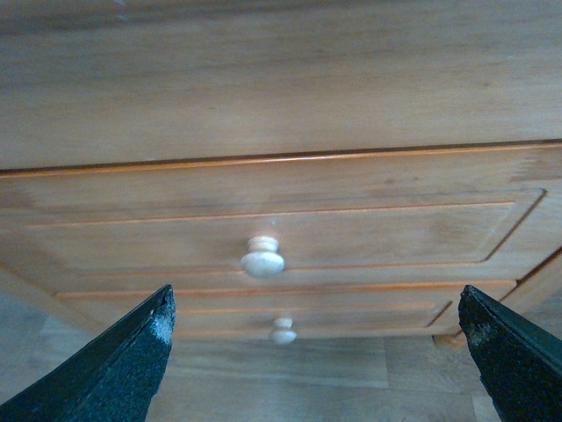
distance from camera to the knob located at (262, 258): 19.2 cm
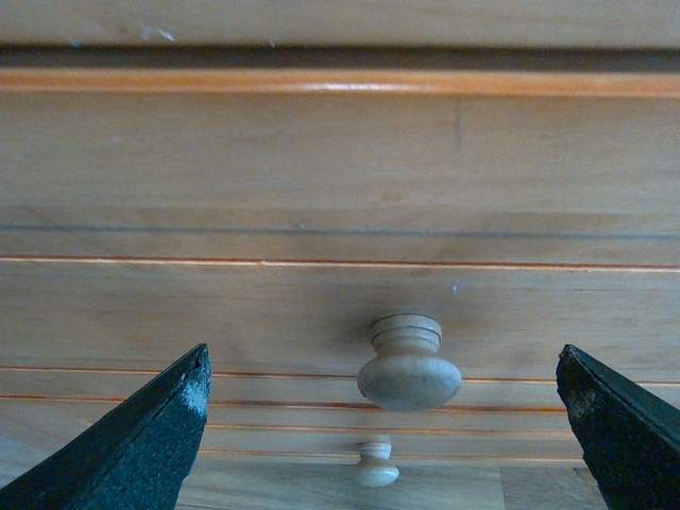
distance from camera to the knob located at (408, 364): 9.5 cm
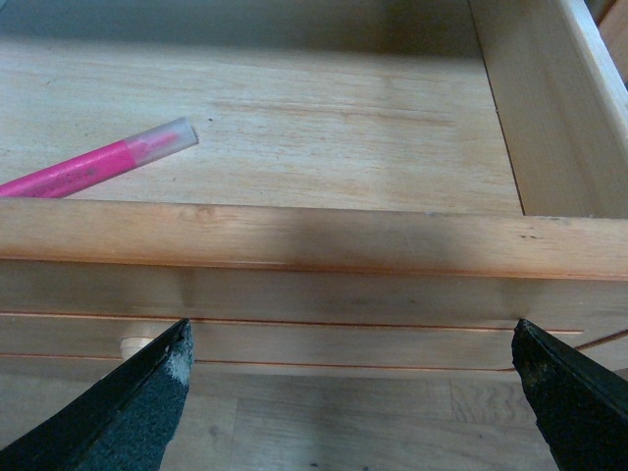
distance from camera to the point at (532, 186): 19.4 cm
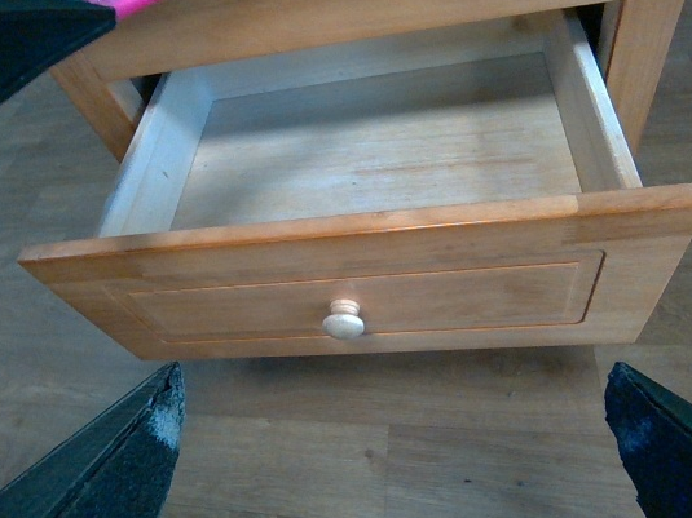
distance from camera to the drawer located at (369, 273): 28.5 cm
